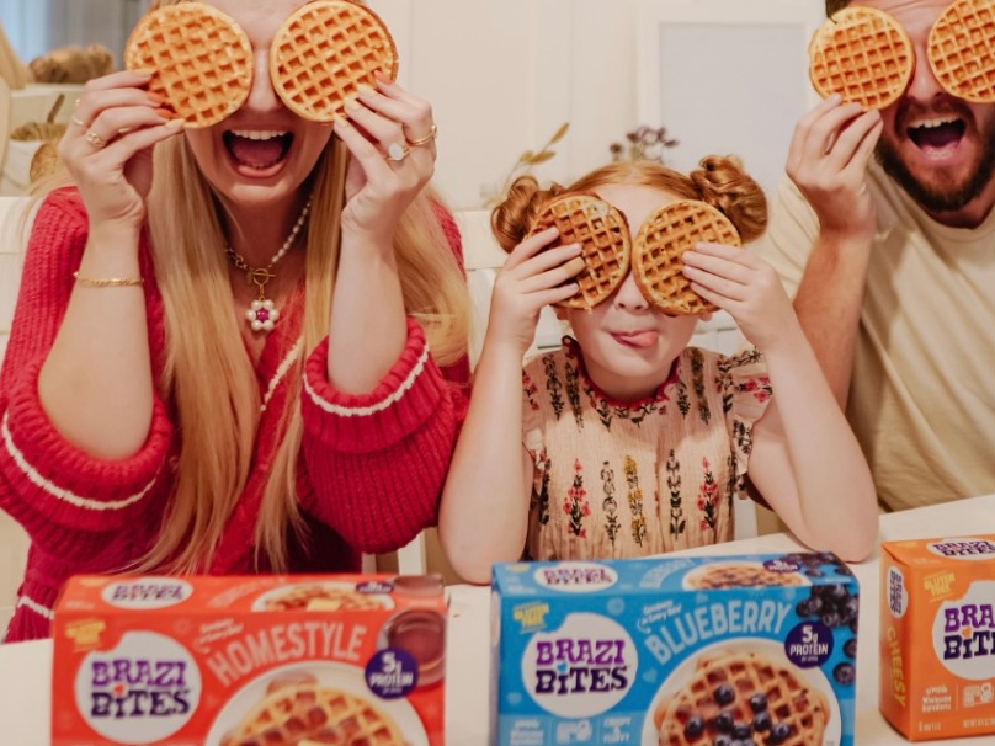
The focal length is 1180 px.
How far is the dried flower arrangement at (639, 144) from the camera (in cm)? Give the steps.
Endpoints: (610, 144), (676, 147)
Physical size: about 16.5 cm
Size in the image = sqrt((676 - 610)^2 + (147 - 144)^2) = 66 px
Depth = focal length * physical size / size in the image = 1180 * 16.5 / 66 = 295.0 cm
